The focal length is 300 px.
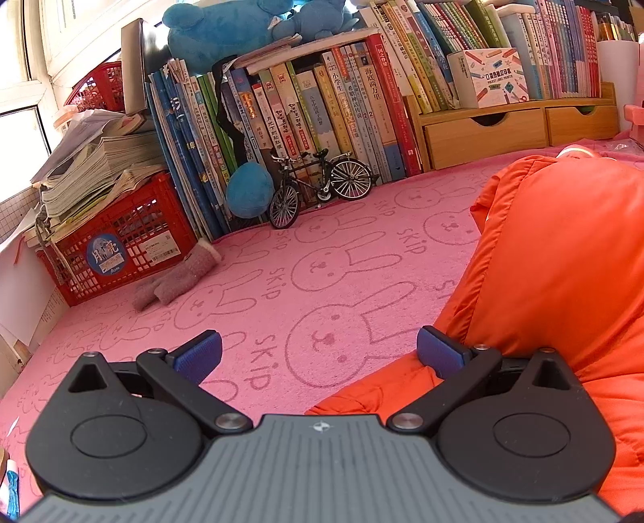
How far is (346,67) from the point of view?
385mm

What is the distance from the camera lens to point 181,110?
358mm

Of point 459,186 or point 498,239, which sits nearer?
point 498,239

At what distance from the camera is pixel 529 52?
0.34 metres

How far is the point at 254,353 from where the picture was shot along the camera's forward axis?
0.693ft

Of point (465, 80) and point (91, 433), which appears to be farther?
point (465, 80)

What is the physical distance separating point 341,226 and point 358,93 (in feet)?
0.72

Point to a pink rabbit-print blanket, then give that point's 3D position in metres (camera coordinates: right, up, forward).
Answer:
[342, 257], at (0.021, 0.002, 0.295)

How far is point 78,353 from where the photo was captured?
29.1 cm

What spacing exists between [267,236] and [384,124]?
24.5 cm

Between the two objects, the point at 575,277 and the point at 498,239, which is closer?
the point at 575,277

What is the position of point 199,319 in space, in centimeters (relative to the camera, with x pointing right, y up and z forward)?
(-11.9, -5.8, 27.5)

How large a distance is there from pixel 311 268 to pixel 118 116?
0.38 metres

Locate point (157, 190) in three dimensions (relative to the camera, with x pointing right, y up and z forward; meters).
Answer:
(-0.240, 0.103, 0.388)

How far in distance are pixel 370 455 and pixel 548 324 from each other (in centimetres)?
8.2

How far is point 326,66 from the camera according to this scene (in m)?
0.39

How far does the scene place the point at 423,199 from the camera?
14.29 inches

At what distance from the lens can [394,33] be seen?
0.38m
